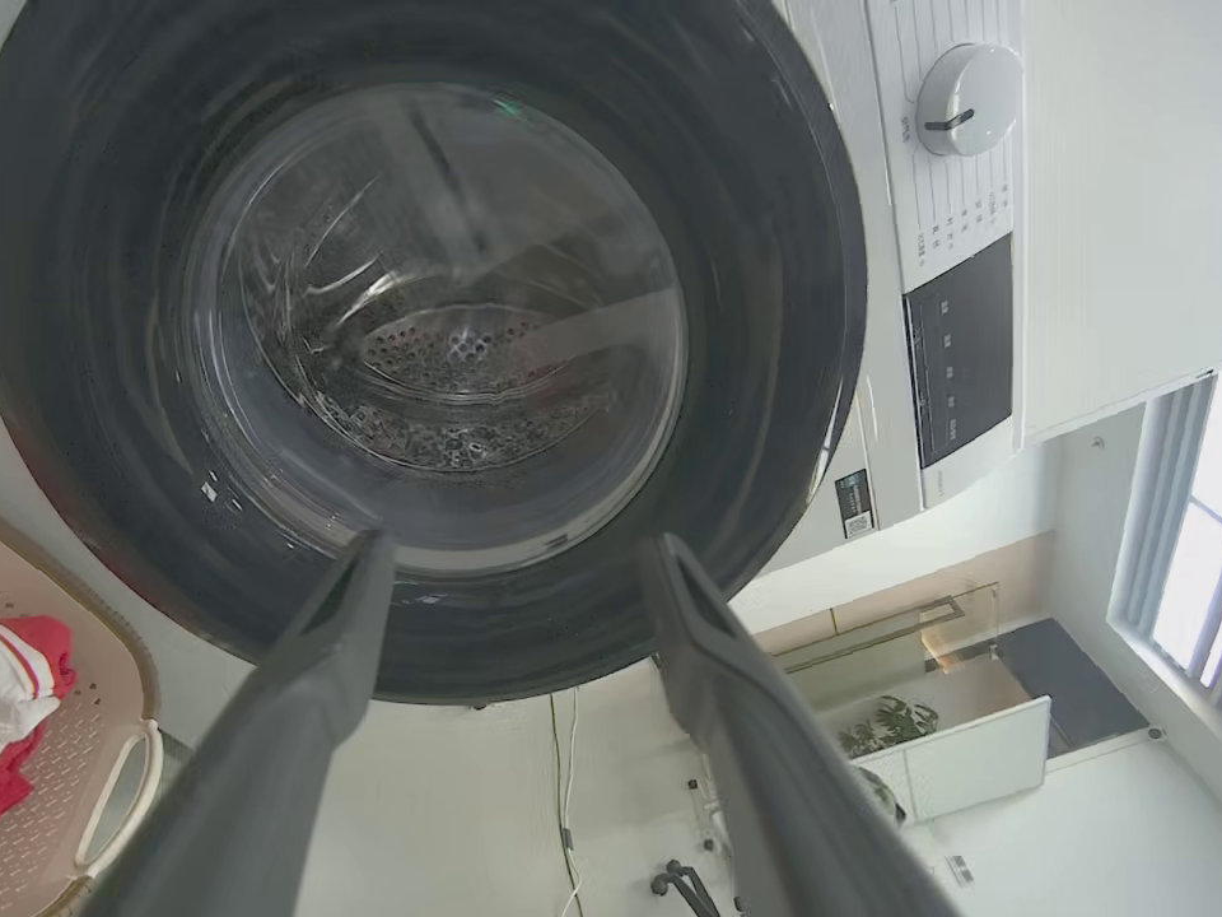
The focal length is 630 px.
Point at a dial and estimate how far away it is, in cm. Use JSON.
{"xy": [976, 74], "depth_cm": 30.8}
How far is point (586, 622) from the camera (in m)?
0.41
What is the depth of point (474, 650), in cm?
42.0
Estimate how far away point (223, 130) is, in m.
0.31
